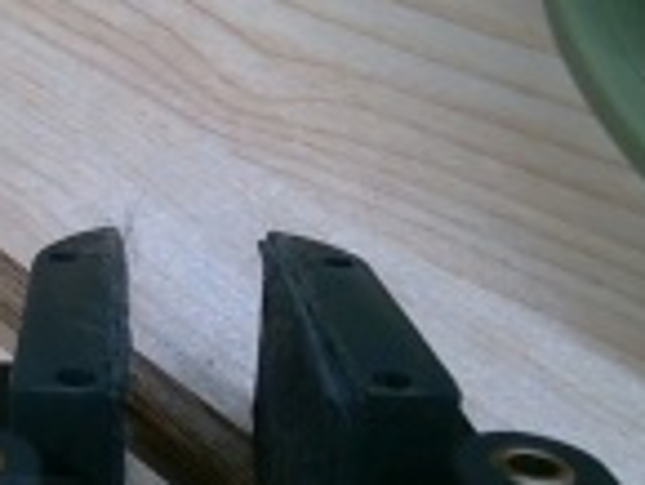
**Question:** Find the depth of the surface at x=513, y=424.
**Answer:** 12 cm

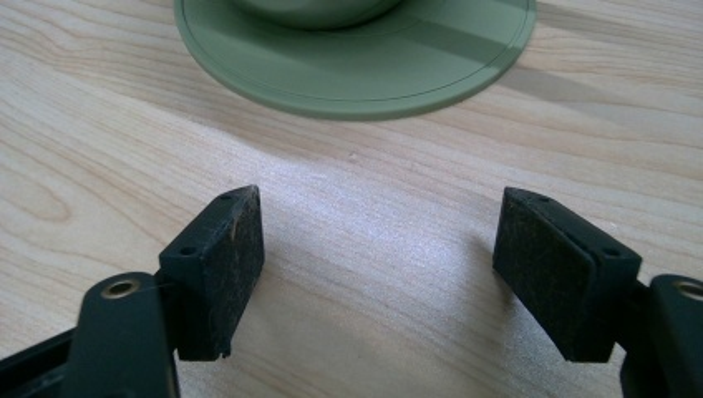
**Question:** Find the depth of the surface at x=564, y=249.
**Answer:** 7 cm

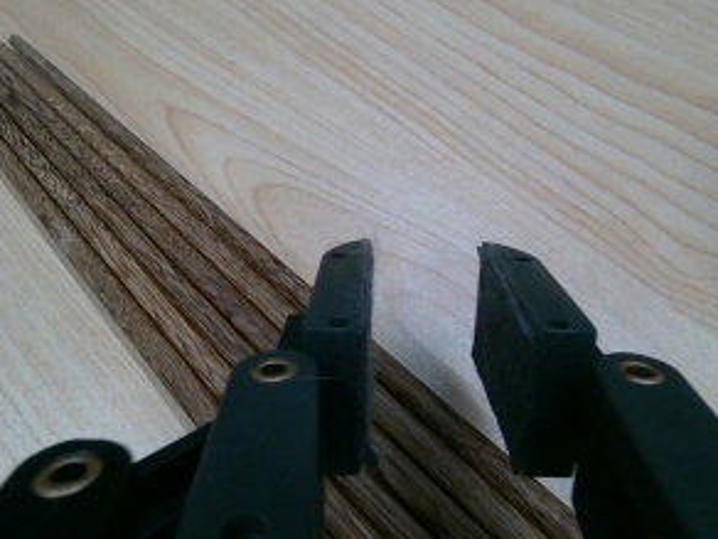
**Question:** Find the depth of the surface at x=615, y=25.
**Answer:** 18 cm

